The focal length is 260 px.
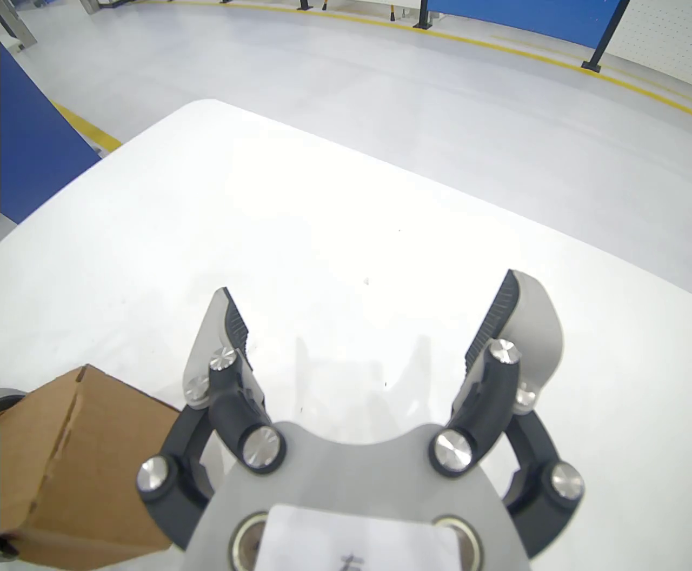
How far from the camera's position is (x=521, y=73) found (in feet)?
5.972

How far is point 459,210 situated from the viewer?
0.336 meters

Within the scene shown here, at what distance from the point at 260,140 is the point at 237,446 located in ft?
1.540

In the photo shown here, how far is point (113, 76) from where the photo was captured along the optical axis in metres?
2.310

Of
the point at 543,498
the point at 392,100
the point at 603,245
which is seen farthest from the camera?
the point at 392,100

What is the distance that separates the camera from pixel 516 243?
30.9 cm

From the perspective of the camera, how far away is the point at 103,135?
172.7 centimetres

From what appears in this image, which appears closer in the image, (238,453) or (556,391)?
(238,453)

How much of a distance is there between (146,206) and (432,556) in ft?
1.558

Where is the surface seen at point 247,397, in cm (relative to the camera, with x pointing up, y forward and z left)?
(-3.7, 7.5, 3.2)

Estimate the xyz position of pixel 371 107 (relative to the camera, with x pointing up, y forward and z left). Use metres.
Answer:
(1.089, 1.682, -0.099)

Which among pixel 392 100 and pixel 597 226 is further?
pixel 392 100

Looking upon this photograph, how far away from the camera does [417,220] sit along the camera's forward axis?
1.084 ft

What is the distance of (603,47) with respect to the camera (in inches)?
66.71

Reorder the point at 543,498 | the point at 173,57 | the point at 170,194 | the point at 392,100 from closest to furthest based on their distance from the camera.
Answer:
the point at 543,498, the point at 170,194, the point at 392,100, the point at 173,57

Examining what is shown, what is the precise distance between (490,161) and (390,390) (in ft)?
4.836

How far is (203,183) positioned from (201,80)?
2522 millimetres

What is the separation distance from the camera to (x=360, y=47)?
220.2cm

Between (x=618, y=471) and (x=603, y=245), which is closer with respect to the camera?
(x=618, y=471)

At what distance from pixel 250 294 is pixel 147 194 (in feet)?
0.847

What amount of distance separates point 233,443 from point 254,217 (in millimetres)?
320

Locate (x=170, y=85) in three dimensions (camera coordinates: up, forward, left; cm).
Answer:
(162.5, 208.1, 162.0)

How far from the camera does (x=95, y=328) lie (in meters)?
0.267
